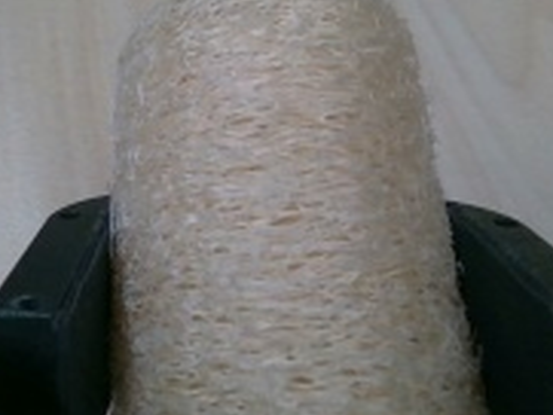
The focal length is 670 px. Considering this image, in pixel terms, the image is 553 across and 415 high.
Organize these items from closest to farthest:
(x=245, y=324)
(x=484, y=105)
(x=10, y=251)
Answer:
(x=245, y=324)
(x=10, y=251)
(x=484, y=105)

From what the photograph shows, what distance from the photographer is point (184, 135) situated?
67 millimetres

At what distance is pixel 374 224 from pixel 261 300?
1.3cm

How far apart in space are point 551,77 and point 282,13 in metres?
0.12

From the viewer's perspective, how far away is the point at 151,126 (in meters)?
0.07

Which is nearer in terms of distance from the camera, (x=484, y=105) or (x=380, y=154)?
(x=380, y=154)

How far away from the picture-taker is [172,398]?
6.2 centimetres

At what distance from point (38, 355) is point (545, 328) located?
5.0 centimetres

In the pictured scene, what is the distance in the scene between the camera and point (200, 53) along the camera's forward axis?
6.9cm

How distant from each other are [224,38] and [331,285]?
28 mm

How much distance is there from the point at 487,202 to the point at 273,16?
0.10m

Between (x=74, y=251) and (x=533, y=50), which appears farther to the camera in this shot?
(x=533, y=50)

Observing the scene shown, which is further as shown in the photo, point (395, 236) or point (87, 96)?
point (87, 96)

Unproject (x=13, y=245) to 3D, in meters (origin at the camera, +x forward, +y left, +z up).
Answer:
(0.136, 0.056, -0.008)

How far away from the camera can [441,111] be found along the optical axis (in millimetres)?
158

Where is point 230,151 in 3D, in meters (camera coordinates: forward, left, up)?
(0.065, 0.005, 0.006)

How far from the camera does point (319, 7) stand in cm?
6.9

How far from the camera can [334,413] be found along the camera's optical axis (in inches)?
2.31

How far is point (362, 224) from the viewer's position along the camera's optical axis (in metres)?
0.06

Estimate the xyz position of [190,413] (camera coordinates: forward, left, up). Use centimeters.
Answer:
(6.1, 0.8, -1.9)

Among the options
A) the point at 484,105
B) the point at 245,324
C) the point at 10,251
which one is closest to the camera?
the point at 245,324

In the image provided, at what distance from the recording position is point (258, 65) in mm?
67

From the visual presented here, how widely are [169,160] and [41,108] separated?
93mm
